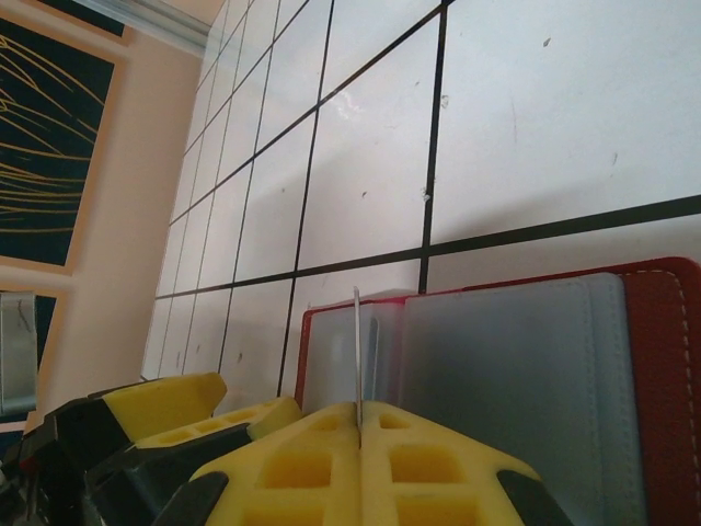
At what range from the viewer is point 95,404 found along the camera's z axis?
22.2 cm

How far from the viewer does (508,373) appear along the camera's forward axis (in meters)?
0.095

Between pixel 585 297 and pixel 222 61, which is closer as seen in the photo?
pixel 585 297

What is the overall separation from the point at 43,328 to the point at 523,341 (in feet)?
2.094

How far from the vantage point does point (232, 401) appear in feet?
0.894

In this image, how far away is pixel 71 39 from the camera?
0.607 meters

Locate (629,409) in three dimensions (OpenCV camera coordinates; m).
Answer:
(0.051, 0.026, 0.078)

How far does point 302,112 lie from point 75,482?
0.729ft

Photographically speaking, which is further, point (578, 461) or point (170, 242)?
point (170, 242)

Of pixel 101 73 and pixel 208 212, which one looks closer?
pixel 208 212

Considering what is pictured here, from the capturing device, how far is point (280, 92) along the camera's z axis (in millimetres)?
310

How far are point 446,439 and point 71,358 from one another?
0.633 metres

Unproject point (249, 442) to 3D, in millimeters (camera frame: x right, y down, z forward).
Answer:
(-33, 58, 143)

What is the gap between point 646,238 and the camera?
92mm

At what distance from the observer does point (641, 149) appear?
97 millimetres

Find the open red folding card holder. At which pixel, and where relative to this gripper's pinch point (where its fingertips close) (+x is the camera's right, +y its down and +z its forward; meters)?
(514, 372), offset (0.034, -0.012, 0.000)

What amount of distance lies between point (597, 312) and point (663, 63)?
0.061 m

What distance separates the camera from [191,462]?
0.132 metres
